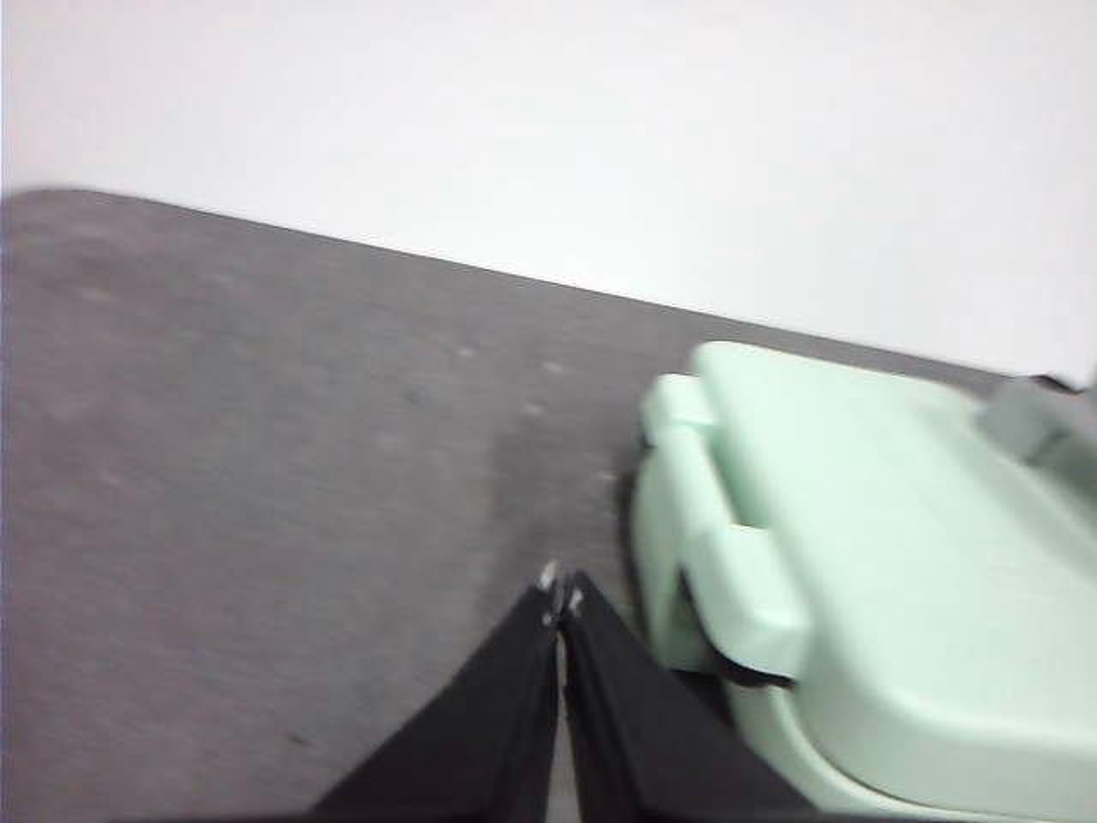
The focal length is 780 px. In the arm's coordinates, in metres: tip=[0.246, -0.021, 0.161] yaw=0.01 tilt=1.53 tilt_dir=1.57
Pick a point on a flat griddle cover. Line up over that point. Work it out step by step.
Flat griddle cover: pixel (892, 568)
Spot straight below the gripper: below the image
Offset right in the image ~ 0.123 m
Offset up in the image ~ 0.117 m
Image right, in the arm's axes = (cos(yaw), sin(yaw)) = (cos(0.01), sin(0.01)) = (1.000, 0.010)
Image up, in the arm's axes = (-sin(yaw), cos(yaw)) = (-0.010, 1.000)
Move = offset right * image right + offset up * image up = 0.123 * (1.000, 0.010) + 0.117 * (-0.010, 1.000) = (0.122, 0.118) m
New position = tip + move = (0.246, -0.021) + (0.122, 0.118) = (0.368, 0.097) m
Length of the move = sqrt(0.122**2 + 0.118**2) = 0.170 m
Lined up before the move (within 0.02 m)? 0.170 >= 0.02, so no
